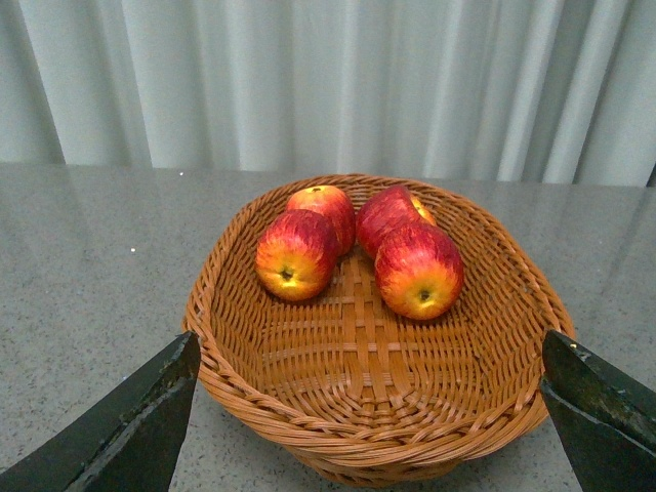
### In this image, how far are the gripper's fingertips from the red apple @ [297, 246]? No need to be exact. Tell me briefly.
Looks like 20 cm.

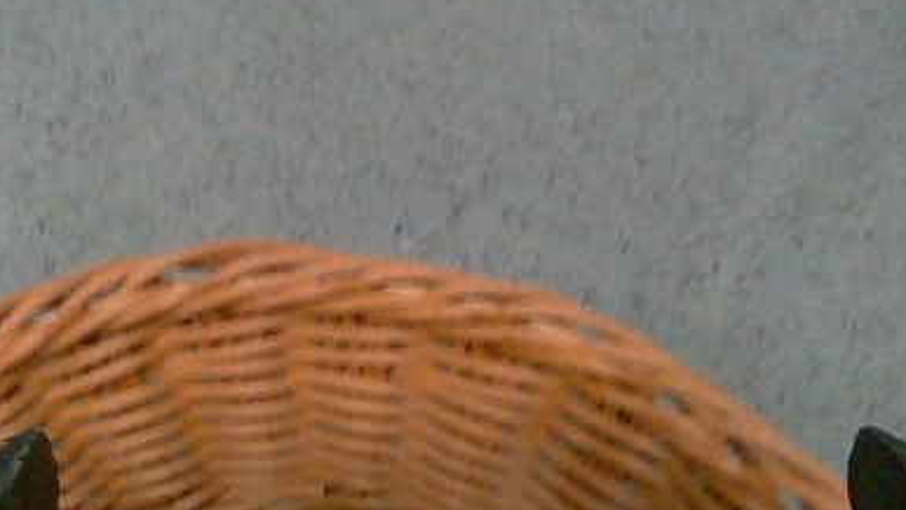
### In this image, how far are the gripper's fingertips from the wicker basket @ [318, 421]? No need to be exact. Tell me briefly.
Looks like 9 cm.

